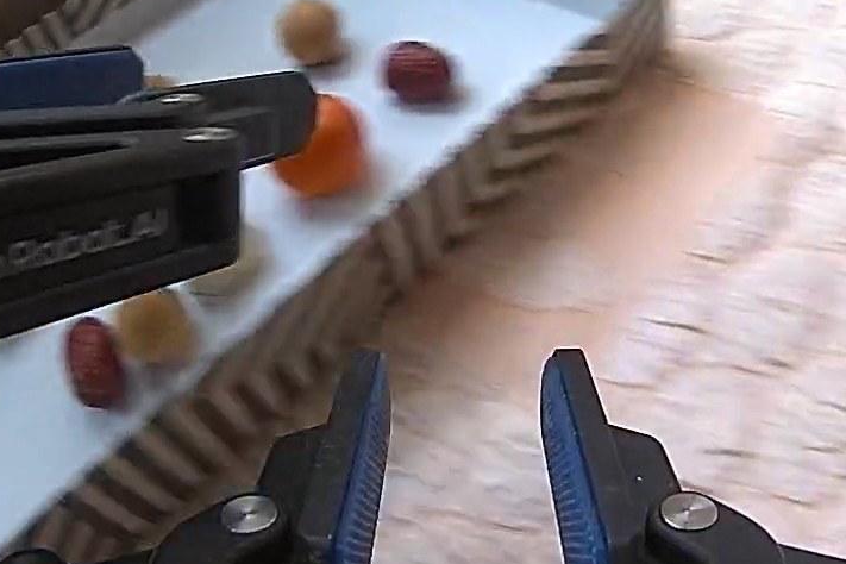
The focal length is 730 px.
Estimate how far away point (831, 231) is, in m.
0.200
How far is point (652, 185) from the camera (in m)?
0.223
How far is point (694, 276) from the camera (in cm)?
19.8
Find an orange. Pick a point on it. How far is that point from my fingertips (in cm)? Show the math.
Where the fingertips would meet: pixel (457, 389), depth ≈ 12.9 cm
Orange: pixel (330, 162), depth ≈ 22.6 cm
Forward = object depth − fingertip depth = 22.6 − 12.9 = 9.7 cm
Right of the fingertips ≈ -3.9 cm
Down from the fingertips ≈ -4.4 cm
Straight-line distance = √(forward² + right² + down²) = √(9.7² + (-3.9)² + (-4.4)²) = 11.3 cm
